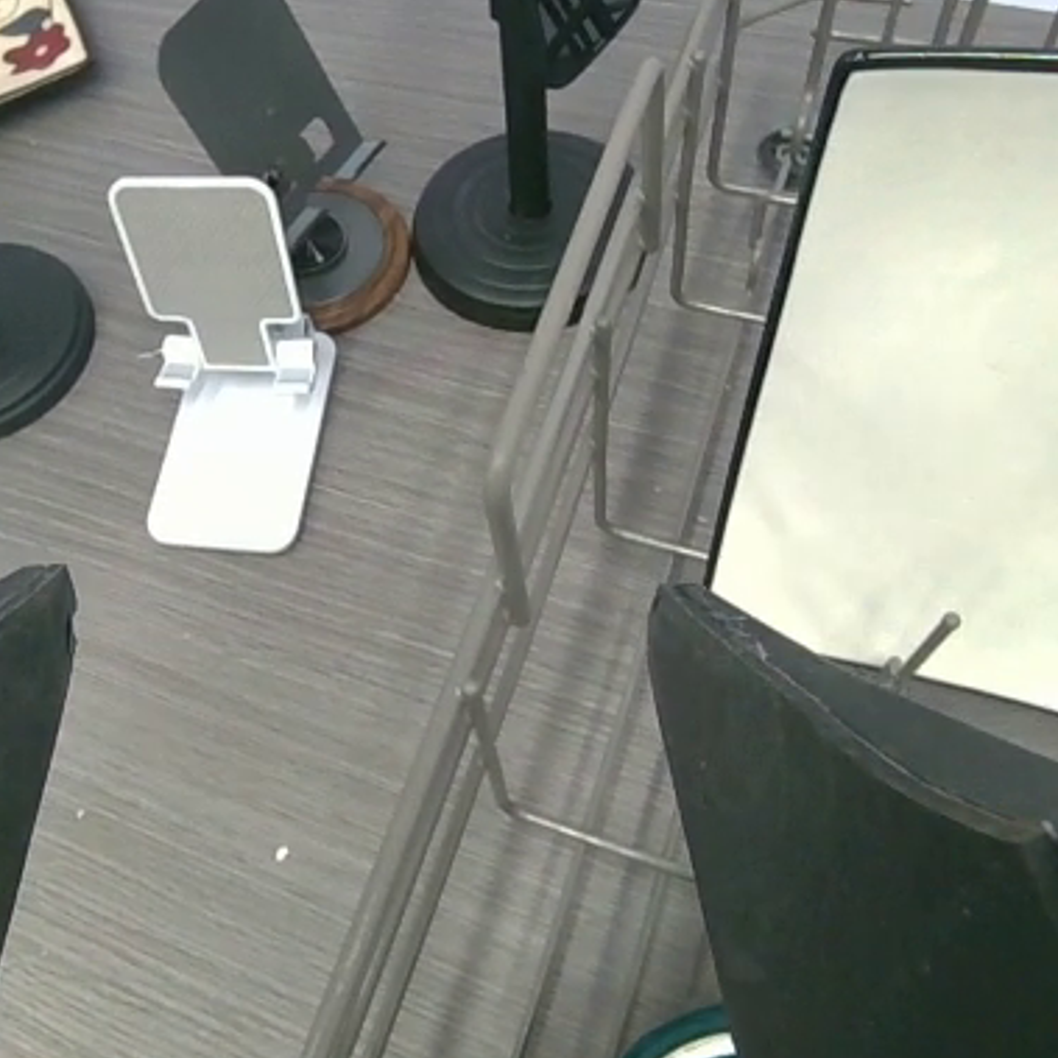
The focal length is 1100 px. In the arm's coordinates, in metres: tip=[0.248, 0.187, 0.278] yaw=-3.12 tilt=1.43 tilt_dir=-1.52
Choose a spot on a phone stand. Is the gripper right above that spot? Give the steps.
Phone stand: at (244, 76)
Going straight down, the gripper lands at: (498, 927)
Gap right in the image ≈ -0.076 m
Gap up in the image ≈ 0.296 m
Image right, in the arm's axes = (cos(yaw), sin(yaw)) = (cos(-3.12), sin(-3.12)) = (-1.000, -0.022)
Image up, in the arm's axes = (-sin(yaw), cos(yaw)) = (0.022, -1.000)
Move = gap right × image right + gap up × image up = -0.076 × (-1.000, -0.022) + 0.296 × (0.022, -1.000) = (0.083, -0.294) m
New position = tip + move = (0.248, 0.187) + (0.083, -0.294) = (0.331, -0.107) m
Distance to move = √(0.083² + (-0.294)²) = 0.305 m
Lined up (within 0.02 m)? 0.305 ≥ 0.02, so no
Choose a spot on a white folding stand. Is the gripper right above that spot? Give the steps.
White folding stand: at (249, 364)
Going straight down, the gripper lands at: (498, 927)
Gap right in the image ≈ -0.089 m
Gap up in the image ≈ 0.215 m
Image right, in the arm's axes = (cos(yaw), sin(yaw)) = (cos(-3.12), sin(-3.12)) = (-1.000, -0.022)
Image up, in the arm's axes = (-sin(yaw), cos(yaw)) = (0.022, -1.000)
Move = gap right × image right + gap up × image up = -0.089 × (-1.000, -0.022) + 0.215 × (0.022, -1.000) = (0.094, -0.213) m
New position = tip + move = (0.248, 0.187) + (0.094, -0.213) = (0.342, -0.026) m
Distance to move = √(0.094² + (-0.213)²) = 0.233 m
Lined up (within 0.02 m)? 0.233 ≥ 0.02, so no
